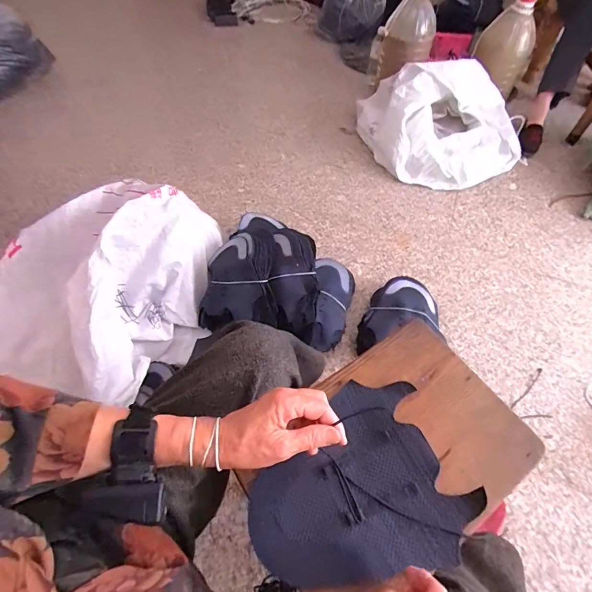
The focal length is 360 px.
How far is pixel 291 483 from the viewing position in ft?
1.375

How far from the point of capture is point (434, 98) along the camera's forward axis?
1.270 metres

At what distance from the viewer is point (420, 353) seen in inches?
19.99

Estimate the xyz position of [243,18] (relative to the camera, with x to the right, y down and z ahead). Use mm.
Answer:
(-268, -1406, 1826)

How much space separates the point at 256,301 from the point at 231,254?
138 millimetres

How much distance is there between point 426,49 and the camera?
4.589 feet

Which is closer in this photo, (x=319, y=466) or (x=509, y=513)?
(x=319, y=466)

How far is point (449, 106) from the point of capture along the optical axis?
1.423 meters

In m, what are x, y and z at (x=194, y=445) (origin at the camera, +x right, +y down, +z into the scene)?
(-0.091, 0.133, 0.321)

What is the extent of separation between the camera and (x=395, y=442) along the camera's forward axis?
1.461 feet

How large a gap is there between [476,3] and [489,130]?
38.75 inches

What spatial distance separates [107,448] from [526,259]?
4.044ft

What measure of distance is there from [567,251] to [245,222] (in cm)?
101.5

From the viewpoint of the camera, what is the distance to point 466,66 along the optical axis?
1.260 meters

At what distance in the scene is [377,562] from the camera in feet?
1.228

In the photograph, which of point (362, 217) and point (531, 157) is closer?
point (362, 217)

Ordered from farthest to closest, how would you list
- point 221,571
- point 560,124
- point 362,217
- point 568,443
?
point 560,124, point 362,217, point 568,443, point 221,571

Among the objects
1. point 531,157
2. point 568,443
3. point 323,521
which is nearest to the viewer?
point 323,521

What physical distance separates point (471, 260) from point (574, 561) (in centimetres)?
75.5

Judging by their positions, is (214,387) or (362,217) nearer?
(214,387)

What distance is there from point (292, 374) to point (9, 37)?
1896mm

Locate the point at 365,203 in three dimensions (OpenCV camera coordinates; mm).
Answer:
(233, -311, 1216)

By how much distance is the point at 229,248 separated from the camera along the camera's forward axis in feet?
3.037
